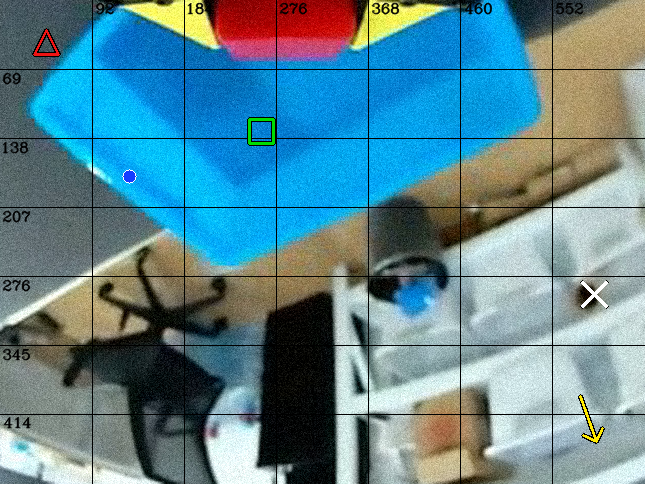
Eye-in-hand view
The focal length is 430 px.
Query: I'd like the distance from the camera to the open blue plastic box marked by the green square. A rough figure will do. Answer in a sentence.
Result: From where the picture was taken, the open blue plastic box marked by the green square is about 29 cm away.
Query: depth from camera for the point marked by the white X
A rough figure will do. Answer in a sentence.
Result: The point marked by the white X lies at roughly 99 cm from the camera.
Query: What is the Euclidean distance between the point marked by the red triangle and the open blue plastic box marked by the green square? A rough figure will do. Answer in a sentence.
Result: A straight line from the point marked by the red triangle to the open blue plastic box marked by the green square would be 17 cm long.
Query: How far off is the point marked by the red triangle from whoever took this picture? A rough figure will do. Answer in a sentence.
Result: The point marked by the red triangle appears at a camera distance of 22 cm.
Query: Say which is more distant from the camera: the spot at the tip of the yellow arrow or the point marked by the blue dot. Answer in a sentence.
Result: In terms of distance to the camera, between the spot at the tip of the yellow arrow and the point marked by the blue dot the larger belongs to the spot at the tip of the yellow arrow.
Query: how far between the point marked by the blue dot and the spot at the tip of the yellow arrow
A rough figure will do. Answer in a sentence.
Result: The point marked by the blue dot and the spot at the tip of the yellow arrow sit about 156 cm from each other.
